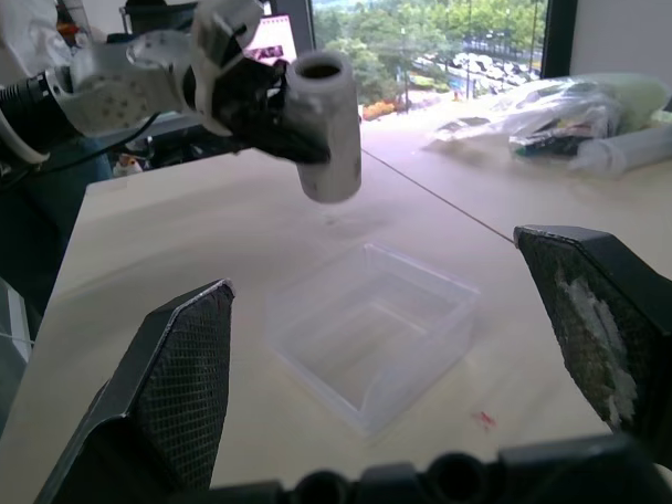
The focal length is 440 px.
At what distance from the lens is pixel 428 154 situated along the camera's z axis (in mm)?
607

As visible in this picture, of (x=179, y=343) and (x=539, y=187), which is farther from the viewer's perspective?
(x=539, y=187)

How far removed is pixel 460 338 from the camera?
0.271m

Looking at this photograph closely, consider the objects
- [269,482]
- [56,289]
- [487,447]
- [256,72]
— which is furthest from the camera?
[56,289]

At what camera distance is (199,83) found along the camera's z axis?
295 millimetres

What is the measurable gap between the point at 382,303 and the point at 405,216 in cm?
14.9

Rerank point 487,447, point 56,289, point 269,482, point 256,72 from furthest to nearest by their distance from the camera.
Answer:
1. point 56,289
2. point 256,72
3. point 487,447
4. point 269,482

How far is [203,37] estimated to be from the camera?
26.9 cm

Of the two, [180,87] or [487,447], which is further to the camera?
[180,87]

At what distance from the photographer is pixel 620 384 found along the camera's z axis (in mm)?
66

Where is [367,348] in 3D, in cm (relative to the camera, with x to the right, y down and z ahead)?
(2.1, 6.5, 29.5)

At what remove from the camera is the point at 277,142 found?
0.315m

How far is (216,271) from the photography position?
1.311 feet

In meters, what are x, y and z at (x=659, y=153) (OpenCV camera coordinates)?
(0.349, -0.107, 0.466)

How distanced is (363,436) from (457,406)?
56 millimetres

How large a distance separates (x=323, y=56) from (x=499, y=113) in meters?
0.332

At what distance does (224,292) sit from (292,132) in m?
0.232

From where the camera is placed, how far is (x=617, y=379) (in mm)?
67

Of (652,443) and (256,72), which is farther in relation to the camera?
(256,72)

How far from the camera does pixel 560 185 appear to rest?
46.9cm

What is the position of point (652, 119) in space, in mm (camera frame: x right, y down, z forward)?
(394, -164, 537)

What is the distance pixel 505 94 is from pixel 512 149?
3.98 inches

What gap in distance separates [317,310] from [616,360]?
0.876ft
